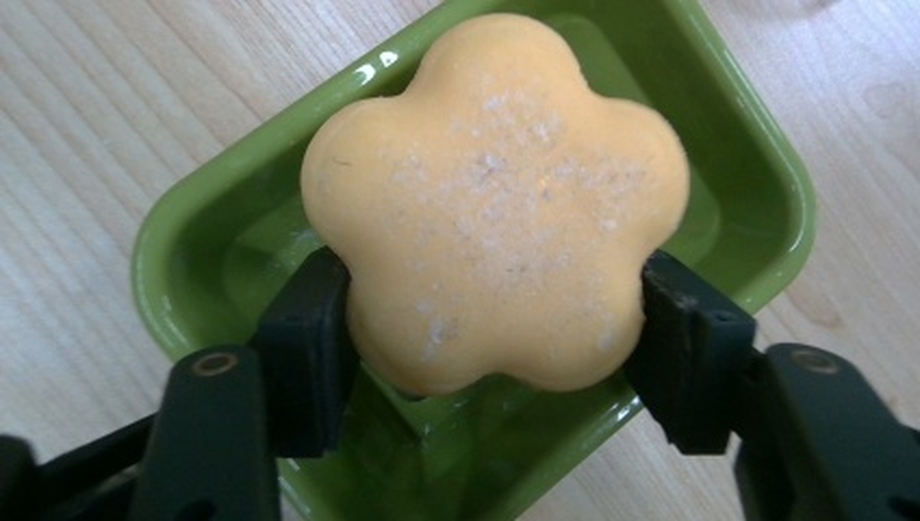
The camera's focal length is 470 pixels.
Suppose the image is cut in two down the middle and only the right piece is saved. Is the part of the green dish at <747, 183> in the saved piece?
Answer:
yes
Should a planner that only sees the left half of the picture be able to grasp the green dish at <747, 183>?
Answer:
no
